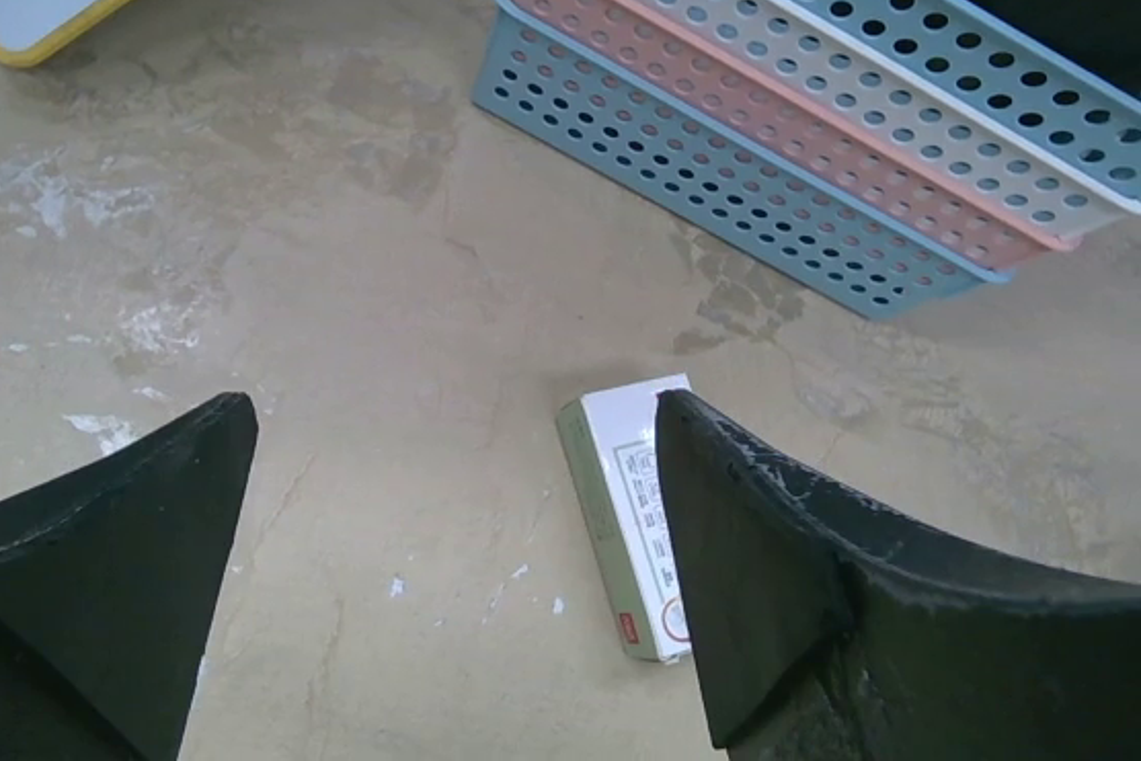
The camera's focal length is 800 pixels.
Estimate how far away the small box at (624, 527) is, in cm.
34.2
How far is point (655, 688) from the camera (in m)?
0.34
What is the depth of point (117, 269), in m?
0.35
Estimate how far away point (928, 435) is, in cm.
43.8
